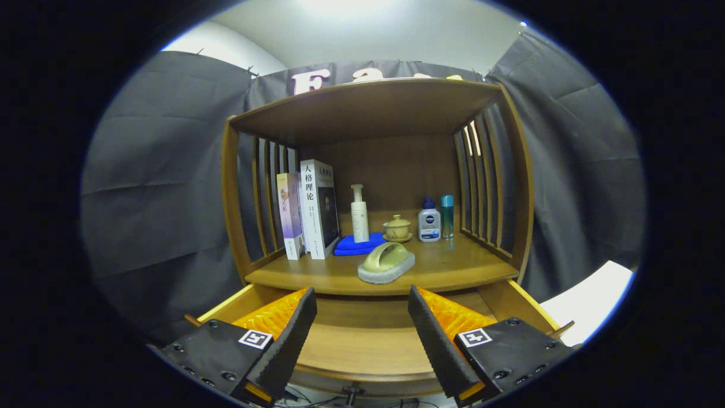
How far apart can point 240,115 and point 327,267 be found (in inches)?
16.70

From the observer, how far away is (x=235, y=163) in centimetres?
33.8

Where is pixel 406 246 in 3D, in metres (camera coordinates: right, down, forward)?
(0.115, 0.128, 0.488)

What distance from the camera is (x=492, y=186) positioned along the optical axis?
14.78 inches

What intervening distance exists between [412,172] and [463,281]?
1.387 ft

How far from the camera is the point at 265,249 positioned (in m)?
0.426

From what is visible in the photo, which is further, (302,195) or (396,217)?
(396,217)

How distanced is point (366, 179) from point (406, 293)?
43.6 cm

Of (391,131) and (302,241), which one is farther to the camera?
(391,131)

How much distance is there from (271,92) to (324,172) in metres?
1.165

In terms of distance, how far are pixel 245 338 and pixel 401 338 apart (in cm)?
31.3

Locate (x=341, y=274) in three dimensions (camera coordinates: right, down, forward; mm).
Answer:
(-42, 156, 350)

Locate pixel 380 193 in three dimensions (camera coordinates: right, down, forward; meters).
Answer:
(0.057, -0.040, 0.617)

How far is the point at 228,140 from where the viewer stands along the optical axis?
31.6 cm

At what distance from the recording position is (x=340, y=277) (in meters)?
0.338

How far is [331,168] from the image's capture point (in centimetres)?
58.9

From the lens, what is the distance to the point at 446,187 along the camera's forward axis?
57.9cm

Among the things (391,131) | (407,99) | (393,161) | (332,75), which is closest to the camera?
(407,99)

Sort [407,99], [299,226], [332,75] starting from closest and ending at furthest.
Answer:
[407,99] → [299,226] → [332,75]

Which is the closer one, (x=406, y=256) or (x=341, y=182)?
(x=406, y=256)

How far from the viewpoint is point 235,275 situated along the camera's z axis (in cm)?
72.6

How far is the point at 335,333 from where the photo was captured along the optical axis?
0.931ft

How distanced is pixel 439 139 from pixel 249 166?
90.5 centimetres
